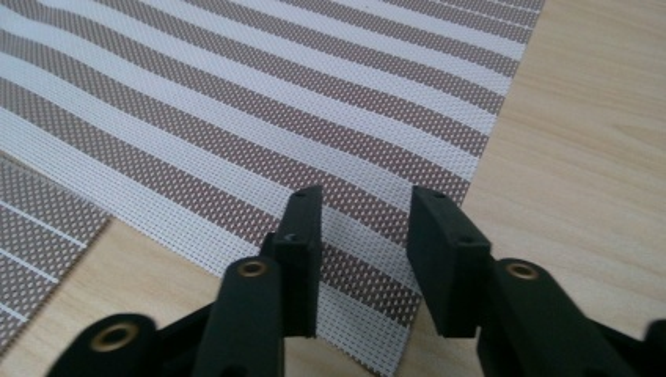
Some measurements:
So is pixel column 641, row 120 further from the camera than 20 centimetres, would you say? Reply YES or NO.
NO.
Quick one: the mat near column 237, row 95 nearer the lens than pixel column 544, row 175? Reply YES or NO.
NO.
